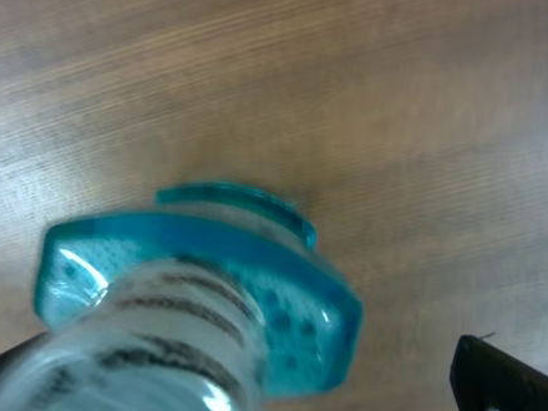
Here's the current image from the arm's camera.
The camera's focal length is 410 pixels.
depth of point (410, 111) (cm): 21.0
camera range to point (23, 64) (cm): 20.5
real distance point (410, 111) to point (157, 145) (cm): 13.2
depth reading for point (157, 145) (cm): 21.0
